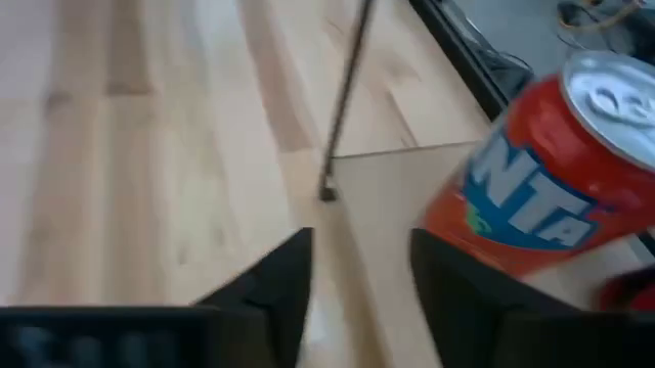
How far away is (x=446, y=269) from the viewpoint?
0.258 ft

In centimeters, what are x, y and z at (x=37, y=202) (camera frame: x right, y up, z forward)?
(-20.4, -1.2, 22.8)

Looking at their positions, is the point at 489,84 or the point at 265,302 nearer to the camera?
the point at 265,302

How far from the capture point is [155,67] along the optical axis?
312mm

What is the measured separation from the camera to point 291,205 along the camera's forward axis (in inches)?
10.21

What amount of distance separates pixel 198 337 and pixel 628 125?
0.518ft

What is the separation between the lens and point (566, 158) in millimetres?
130

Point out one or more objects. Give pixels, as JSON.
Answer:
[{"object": "orange Fanta can", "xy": [542, 193]}]

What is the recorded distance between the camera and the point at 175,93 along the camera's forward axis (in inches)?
11.79

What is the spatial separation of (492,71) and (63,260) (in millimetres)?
427

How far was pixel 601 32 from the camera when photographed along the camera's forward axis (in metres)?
2.305

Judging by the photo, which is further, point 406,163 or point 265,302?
point 406,163

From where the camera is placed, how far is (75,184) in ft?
0.785

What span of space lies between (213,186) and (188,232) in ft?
0.133

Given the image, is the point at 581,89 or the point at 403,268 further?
the point at 403,268

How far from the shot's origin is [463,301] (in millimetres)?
72

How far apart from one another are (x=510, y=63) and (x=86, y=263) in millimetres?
948

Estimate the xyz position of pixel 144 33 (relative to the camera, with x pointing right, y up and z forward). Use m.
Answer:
(-0.190, 0.155, 0.334)
